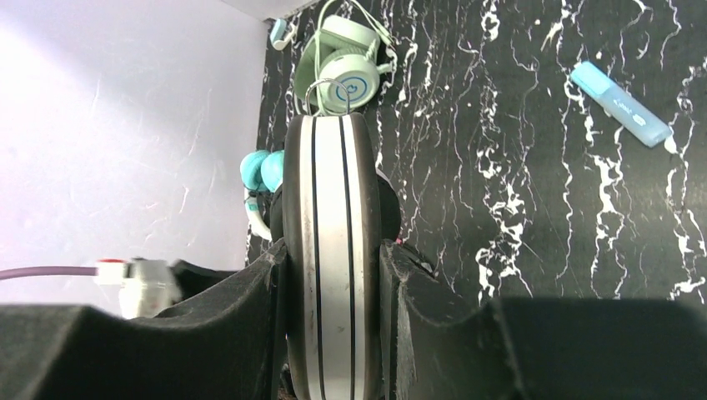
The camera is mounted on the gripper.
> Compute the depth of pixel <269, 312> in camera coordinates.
3.7 in
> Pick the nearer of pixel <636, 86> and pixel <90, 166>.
pixel <636, 86>
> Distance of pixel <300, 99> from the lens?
30.2 in
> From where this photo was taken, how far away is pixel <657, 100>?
14.3 in
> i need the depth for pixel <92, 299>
25.7 in
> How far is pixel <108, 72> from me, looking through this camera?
26.6 in
